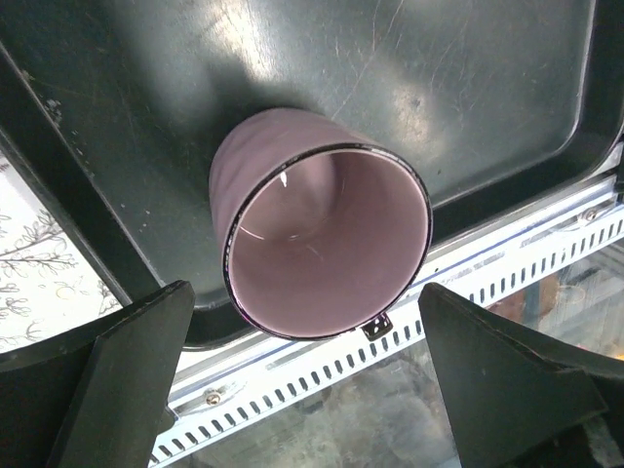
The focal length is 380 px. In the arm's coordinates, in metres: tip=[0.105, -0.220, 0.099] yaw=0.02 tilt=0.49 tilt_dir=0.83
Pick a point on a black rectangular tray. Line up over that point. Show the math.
Black rectangular tray: at (497, 97)
Going straight down, the gripper lands at: (257, 204)
Error right in the image ≈ 0.162 m
Error up in the image ≈ 0.049 m
Image right, in the arm's axes = (cos(yaw), sin(yaw)) = (cos(0.02), sin(0.02)) = (1.000, 0.020)
Image up, in the arm's axes = (-sin(yaw), cos(yaw)) = (-0.020, 1.000)
Move = error right × image right + error up × image up = 0.162 × (1.000, 0.020) + 0.049 × (-0.020, 1.000) = (0.161, 0.052) m
New position = tip + move = (0.105, -0.220) + (0.161, 0.052) = (0.266, -0.168) m
Distance to move = √(0.161² + 0.052²) = 0.169 m
Already lined up (within 0.02 m)? 0.169 ≥ 0.02, so no
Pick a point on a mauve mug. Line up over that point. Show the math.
Mauve mug: at (322, 214)
Going straight down, the gripper lands at: (257, 204)
Error right in the image ≈ 0.039 m
Error up in the image ≈ -0.011 m
Image right, in the arm's axes = (cos(yaw), sin(yaw)) = (cos(0.02), sin(0.02)) = (1.000, 0.020)
Image up, in the arm's axes = (-sin(yaw), cos(yaw)) = (-0.020, 1.000)
Move = error right × image right + error up × image up = 0.039 × (1.000, 0.020) + (-0.011) × (-0.020, 1.000) = (0.039, -0.010) m
New position = tip + move = (0.105, -0.220) + (0.039, -0.010) = (0.144, -0.230) m
Distance to move = √(0.039² + (-0.010)²) = 0.040 m
Already lined up (within 0.02 m)? 0.040 ≥ 0.02, so no
